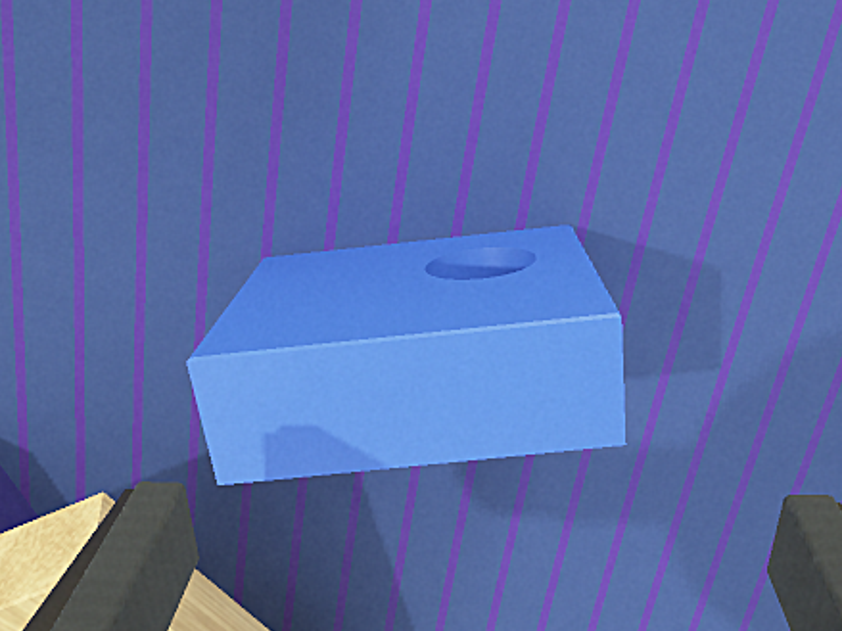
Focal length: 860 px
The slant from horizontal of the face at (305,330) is 90 degrees.
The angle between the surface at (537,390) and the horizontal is 0 degrees.
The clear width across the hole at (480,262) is 0.8 inches.
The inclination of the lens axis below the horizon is 71 degrees.
